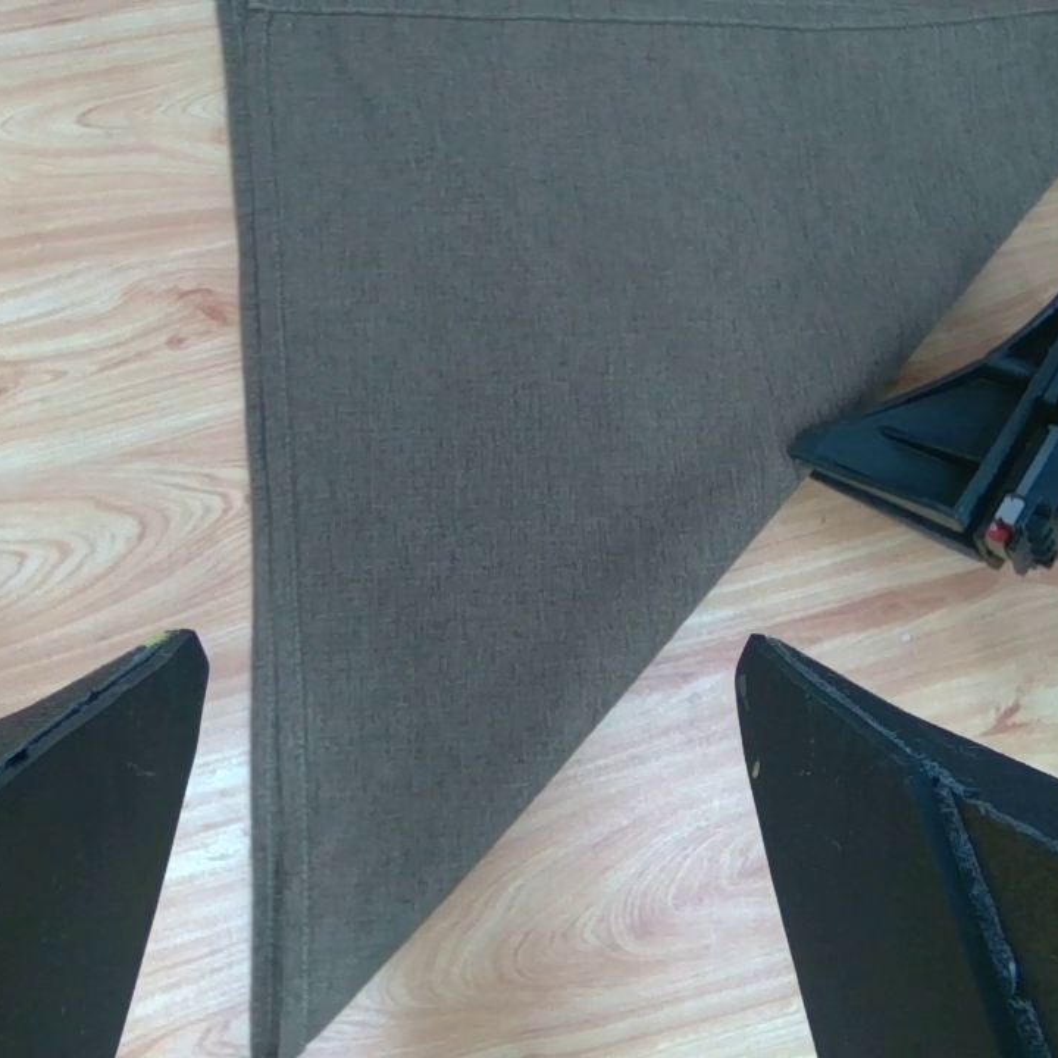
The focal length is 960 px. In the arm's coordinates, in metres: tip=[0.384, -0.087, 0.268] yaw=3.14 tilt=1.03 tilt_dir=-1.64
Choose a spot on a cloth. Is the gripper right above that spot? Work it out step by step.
Cloth: pixel (628, 218)
Where the gripper would land: (410, 675)
Gap right in the image ≈ 0.095 m
Gap up in the image ≈ 0.207 m
Image right, in the arm's axes = (cos(yaw), sin(yaw)) = (cos(3.14), sin(3.14)) = (-1.000, 0.002)
Image up, in the arm's axes = (-sin(yaw), cos(yaw)) = (-0.002, -1.000)
Move = gap right · image right + gap up · image up = 0.095 · (-1.000, 0.002) + 0.207 · (-0.002, -1.000) = (-0.095, -0.207) m
Target = tip + move = (0.384, -0.087) + (-0.095, -0.207) = (0.289, -0.294) m
Length of the move = √((-0.095)² + (-0.207)²) = 0.228 m
Lined up (within 0.02 m)? 0.228 ≥ 0.02, so no
